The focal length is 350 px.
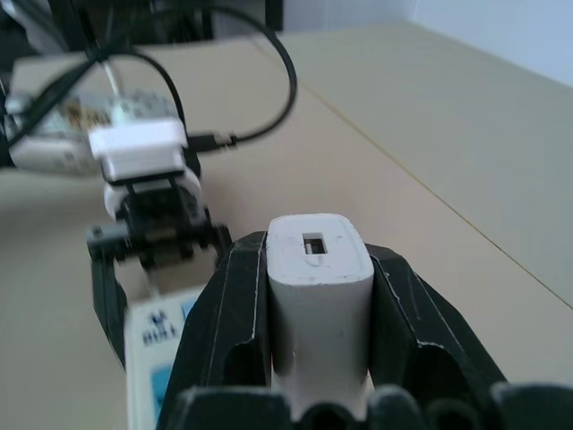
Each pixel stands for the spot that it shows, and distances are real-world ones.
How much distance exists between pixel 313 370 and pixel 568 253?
348mm

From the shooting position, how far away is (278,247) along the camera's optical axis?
0.08m

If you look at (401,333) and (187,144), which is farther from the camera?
(187,144)

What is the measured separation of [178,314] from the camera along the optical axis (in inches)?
8.11

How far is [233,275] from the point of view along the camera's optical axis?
7.1 cm

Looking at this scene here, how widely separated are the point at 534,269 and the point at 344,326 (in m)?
0.31

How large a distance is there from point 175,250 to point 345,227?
0.18m

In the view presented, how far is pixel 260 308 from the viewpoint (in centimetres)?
6.2

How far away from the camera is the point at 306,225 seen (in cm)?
8.7

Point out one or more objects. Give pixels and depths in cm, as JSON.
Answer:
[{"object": "white charger", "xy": [318, 287], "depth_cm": 6.8}]

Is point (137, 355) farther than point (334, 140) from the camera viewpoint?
No

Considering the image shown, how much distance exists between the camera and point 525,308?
0.27m

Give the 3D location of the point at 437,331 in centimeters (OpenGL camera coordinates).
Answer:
(2.7, -2.0, -6.0)

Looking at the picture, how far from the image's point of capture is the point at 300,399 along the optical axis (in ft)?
0.26

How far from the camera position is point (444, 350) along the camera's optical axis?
0.06 m

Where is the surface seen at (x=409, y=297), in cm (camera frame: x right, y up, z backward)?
(2.4, -1.6, -6.6)

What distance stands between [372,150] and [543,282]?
217 millimetres

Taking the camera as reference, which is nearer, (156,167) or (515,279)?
(156,167)
